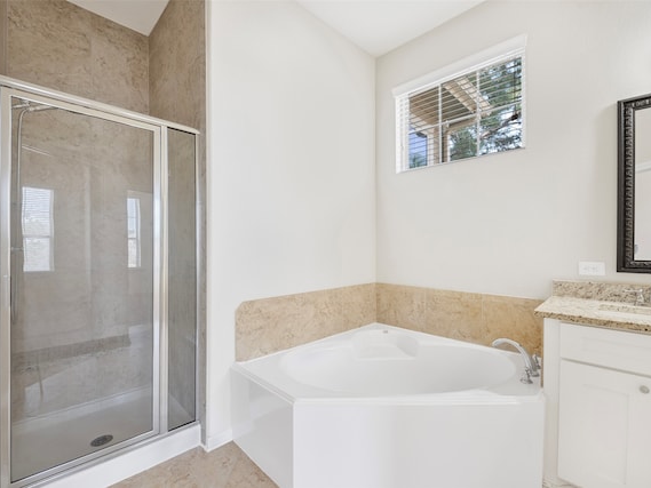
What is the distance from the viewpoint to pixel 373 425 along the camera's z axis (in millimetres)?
1425

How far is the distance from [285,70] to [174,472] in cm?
255

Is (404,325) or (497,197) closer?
(497,197)

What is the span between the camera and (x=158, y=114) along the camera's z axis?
8.56ft

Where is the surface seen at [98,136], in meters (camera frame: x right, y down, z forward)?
(-1.23, -0.59, 1.77)

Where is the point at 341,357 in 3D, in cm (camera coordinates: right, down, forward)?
(12, 82, 225)

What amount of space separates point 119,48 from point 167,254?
1981 millimetres

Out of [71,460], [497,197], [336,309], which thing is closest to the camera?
[71,460]

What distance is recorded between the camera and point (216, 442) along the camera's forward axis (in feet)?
6.25

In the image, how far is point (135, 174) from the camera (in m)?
1.89

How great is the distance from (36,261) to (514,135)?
287 cm

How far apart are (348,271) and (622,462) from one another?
6.15 feet

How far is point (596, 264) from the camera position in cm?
170

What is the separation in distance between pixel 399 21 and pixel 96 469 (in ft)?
11.2

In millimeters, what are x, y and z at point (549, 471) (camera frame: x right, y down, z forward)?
(1078, 1091, 1443)

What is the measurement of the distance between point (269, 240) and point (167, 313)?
2.48 ft

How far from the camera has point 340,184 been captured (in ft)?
8.42

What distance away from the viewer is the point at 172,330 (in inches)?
77.8

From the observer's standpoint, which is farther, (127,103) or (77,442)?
(127,103)

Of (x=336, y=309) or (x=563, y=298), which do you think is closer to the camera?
(x=563, y=298)

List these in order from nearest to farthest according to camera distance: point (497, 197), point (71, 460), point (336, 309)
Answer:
point (71, 460), point (497, 197), point (336, 309)

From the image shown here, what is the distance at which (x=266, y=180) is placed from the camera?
210 centimetres

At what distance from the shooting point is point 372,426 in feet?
4.67
